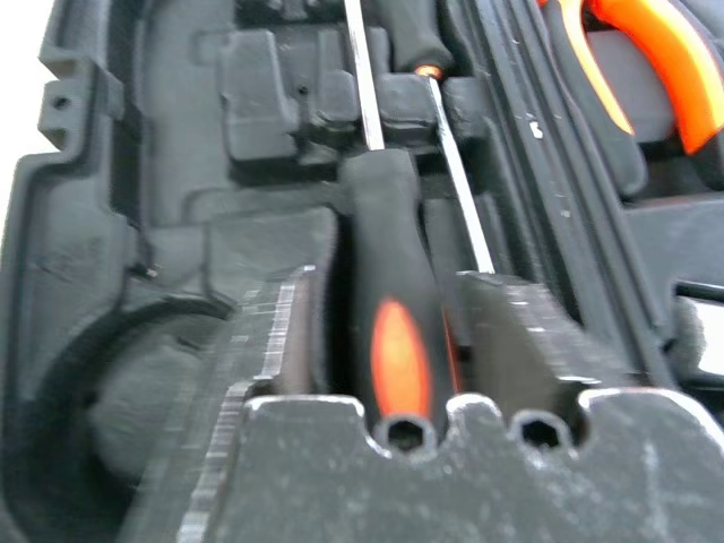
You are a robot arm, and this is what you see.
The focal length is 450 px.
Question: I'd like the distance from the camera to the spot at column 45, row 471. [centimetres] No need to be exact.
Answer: 10cm

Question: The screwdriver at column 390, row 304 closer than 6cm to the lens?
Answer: no

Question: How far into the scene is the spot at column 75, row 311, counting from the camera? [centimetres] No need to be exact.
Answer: 11cm

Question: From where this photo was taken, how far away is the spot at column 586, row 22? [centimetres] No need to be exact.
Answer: 16cm

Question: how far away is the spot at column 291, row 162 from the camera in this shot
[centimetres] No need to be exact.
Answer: 14cm

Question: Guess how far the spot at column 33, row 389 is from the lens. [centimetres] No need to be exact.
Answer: 10cm

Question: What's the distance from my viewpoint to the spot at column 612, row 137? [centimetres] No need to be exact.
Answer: 13cm

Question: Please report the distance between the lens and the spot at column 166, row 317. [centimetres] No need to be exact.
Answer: 12cm

